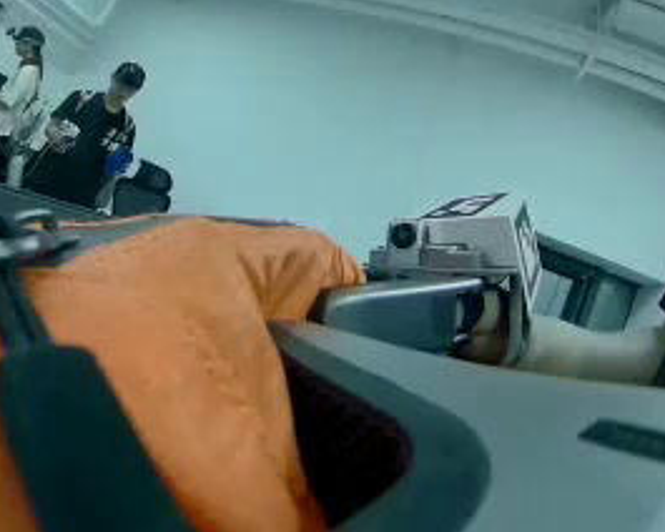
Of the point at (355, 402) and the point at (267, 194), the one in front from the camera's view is the point at (355, 402).
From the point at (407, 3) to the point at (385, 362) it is 279 cm.
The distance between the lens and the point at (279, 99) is 245 cm.
